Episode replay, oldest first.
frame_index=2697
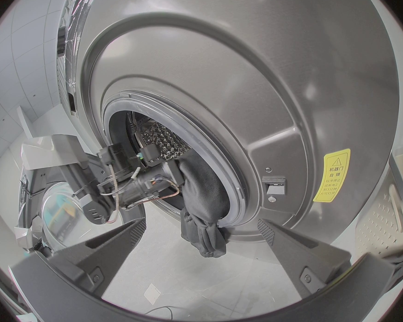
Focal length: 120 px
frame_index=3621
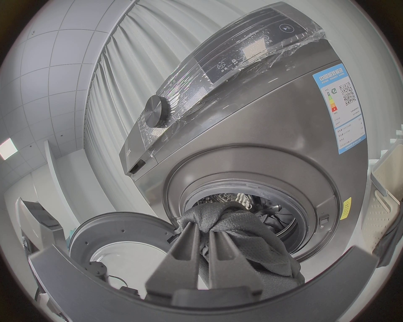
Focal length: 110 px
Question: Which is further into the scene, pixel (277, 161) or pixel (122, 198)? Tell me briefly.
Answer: Pixel (122, 198) is further away.

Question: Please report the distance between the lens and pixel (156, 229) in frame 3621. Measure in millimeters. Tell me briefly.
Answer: I'd say 280 mm.

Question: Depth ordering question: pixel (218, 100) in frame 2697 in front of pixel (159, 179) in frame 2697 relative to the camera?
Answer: yep

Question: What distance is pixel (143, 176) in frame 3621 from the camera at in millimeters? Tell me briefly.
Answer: It's 304 mm away.

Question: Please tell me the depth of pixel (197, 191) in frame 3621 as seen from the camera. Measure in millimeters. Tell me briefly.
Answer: About 231 mm.

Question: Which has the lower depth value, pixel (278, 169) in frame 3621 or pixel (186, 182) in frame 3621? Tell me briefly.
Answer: Going with pixel (278, 169) in frame 3621.

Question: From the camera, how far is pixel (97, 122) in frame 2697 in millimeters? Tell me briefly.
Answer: I'd say 219 mm.

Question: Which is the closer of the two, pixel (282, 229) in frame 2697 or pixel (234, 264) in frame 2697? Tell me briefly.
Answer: That's pixel (282, 229) in frame 2697.

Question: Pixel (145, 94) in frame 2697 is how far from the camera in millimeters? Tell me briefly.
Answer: 101 mm from the camera.

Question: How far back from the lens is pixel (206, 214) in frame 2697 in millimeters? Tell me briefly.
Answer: I'd say 201 mm.

